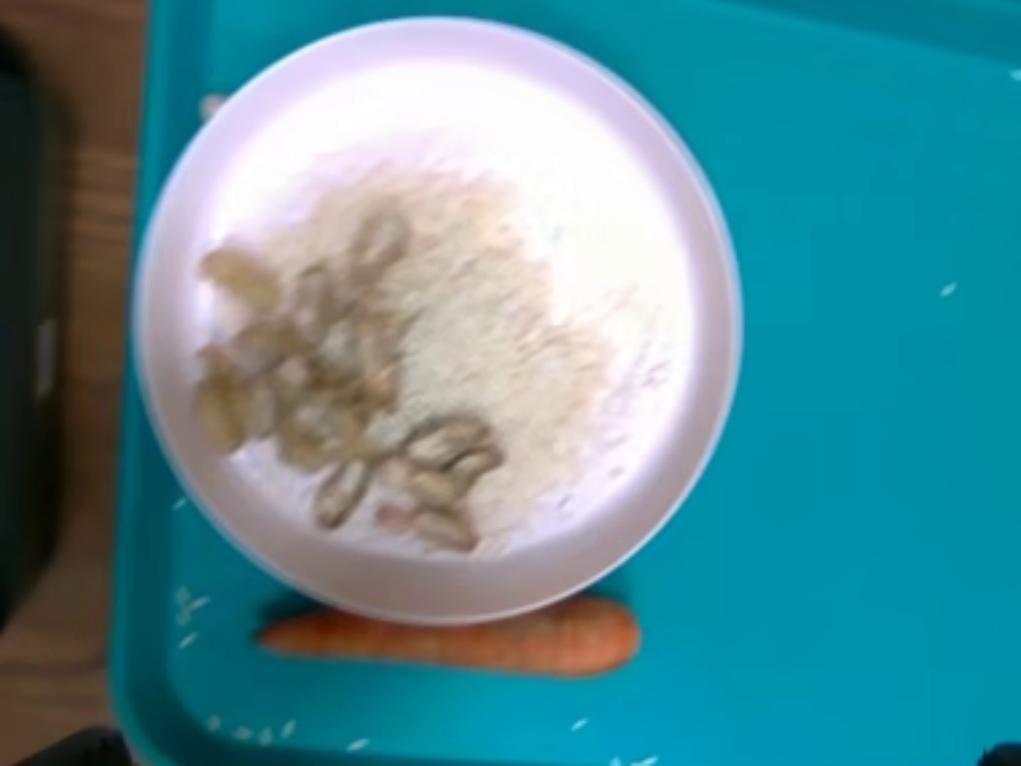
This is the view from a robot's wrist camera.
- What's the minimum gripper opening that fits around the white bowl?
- 0.187 metres
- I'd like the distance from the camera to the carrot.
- 0.292 metres
